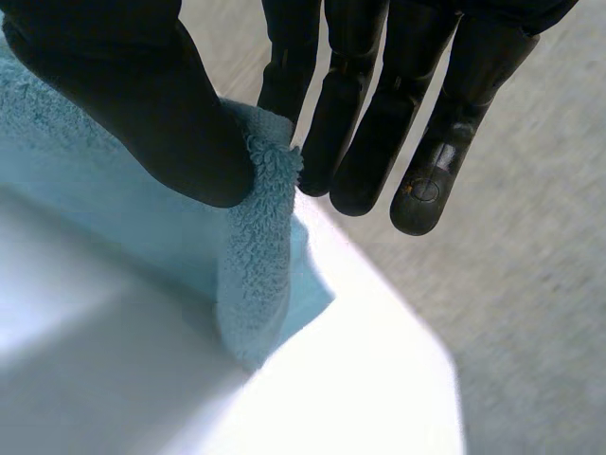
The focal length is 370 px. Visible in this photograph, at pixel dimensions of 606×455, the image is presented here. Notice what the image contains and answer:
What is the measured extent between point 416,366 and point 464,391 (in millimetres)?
237

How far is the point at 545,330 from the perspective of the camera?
62.0cm

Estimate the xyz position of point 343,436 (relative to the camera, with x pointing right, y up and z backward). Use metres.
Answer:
(0.038, -0.183, -0.321)

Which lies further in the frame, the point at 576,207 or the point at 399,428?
the point at 576,207

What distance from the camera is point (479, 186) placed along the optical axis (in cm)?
60.7

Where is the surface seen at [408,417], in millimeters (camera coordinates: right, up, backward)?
(123, -218, -418)

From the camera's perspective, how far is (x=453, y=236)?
63.6cm

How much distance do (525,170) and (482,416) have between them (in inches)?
17.84

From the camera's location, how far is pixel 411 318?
0.66m

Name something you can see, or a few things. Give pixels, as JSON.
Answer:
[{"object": "towel", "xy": [260, 245]}]

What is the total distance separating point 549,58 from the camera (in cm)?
54.2

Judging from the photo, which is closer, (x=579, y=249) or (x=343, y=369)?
(x=343, y=369)

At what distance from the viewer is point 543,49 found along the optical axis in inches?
21.36

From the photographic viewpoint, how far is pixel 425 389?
0.50m

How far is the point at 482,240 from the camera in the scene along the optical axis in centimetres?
62.3

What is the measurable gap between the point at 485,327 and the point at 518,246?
0.504ft
